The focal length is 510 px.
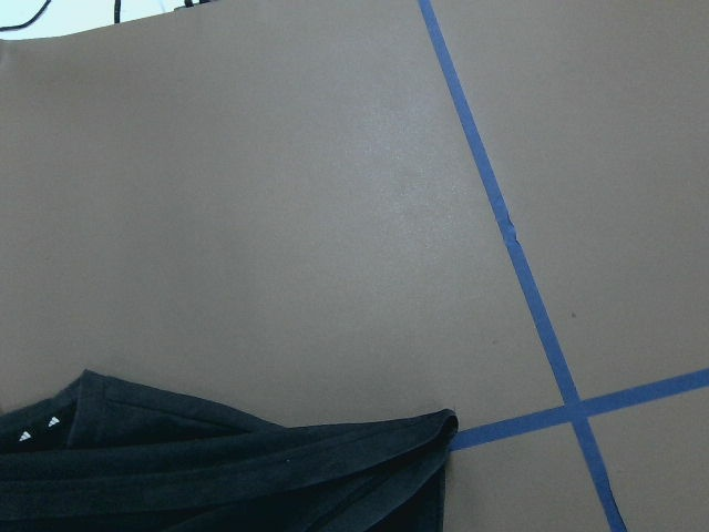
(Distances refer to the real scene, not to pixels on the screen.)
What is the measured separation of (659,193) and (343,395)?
0.26m

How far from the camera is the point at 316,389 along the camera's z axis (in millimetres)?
323

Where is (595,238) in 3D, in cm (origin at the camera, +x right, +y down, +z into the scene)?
(16.3, -1.7, 34.9)

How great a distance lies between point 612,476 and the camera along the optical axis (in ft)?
0.97

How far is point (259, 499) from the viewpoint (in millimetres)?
297

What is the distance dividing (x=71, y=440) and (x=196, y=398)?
0.08 meters

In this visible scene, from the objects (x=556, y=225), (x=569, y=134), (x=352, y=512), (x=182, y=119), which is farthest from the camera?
(x=182, y=119)

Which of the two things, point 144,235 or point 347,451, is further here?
point 144,235

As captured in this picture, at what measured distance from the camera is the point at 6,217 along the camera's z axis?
0.38 metres

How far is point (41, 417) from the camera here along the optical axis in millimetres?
321

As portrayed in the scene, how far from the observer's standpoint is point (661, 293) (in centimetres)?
33.3

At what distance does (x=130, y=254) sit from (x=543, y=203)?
11.60 inches

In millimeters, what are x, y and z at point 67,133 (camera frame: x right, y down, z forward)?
(-230, -104, 406)

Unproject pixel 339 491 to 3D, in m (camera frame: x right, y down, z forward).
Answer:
(-0.009, 0.131, 0.295)

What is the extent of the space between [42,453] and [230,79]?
0.30m

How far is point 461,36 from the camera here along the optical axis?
421 mm

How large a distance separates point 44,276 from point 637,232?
41.4 cm

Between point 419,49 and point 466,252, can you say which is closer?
point 466,252

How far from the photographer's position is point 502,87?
400mm

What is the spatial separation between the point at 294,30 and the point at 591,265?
0.30 meters

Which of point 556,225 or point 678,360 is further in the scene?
point 556,225

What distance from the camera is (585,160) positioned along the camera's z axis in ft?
1.22

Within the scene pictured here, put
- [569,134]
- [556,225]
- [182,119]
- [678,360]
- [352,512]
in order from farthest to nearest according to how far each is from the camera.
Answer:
[182,119], [569,134], [556,225], [678,360], [352,512]
